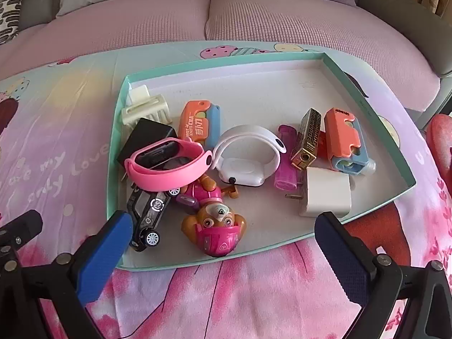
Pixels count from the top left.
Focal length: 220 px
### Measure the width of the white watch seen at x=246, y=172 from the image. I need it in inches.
2.2in wide.

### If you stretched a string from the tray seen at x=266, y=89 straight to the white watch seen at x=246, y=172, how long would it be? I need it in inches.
~5.4in

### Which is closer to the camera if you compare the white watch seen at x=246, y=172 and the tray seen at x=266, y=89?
I'd say the white watch.

